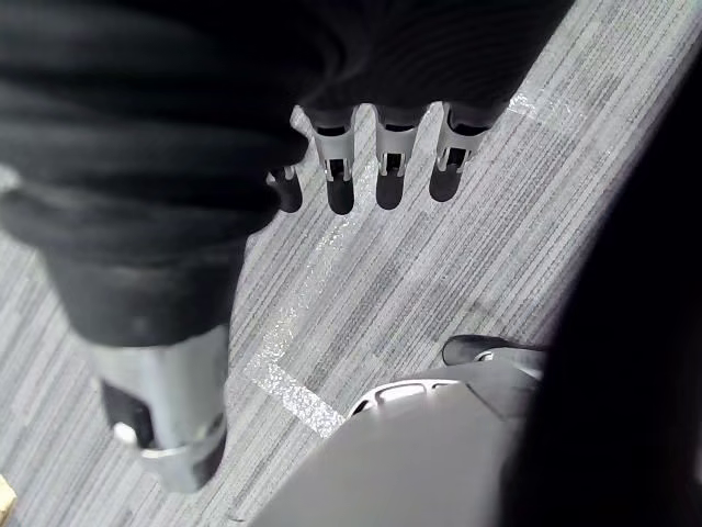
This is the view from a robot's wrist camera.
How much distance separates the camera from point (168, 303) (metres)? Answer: 0.058m
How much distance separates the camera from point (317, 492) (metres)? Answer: 0.136m
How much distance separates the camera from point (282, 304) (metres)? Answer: 0.623m
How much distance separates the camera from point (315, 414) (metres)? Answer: 0.591m
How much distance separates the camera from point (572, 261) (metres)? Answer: 0.509m
